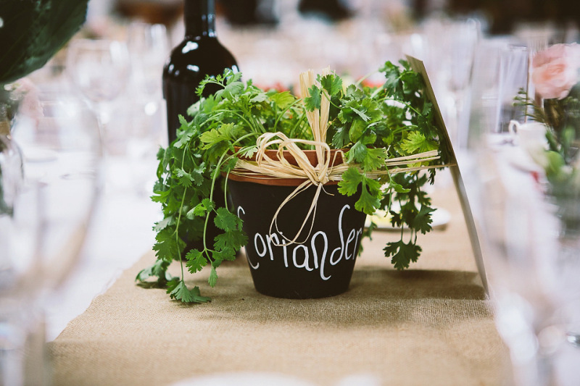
need distance the raffia ribbon located at 305,164 to the black painted flower pot located at 313,247
(A) 49 millimetres
(B) 29 millimetres
(C) 17 millimetres
(D) 85 millimetres
Answer: D
Give me the longest visible dimension of the wine glass located at 46,222.
(A) 192 millimetres
(B) 117 millimetres
Answer: A
To pick up the green foliage located at 285,114, how wide is it across?
(A) 271 millimetres
(B) 38 millimetres
(C) 73 millimetres
(D) 140 millimetres
Answer: A
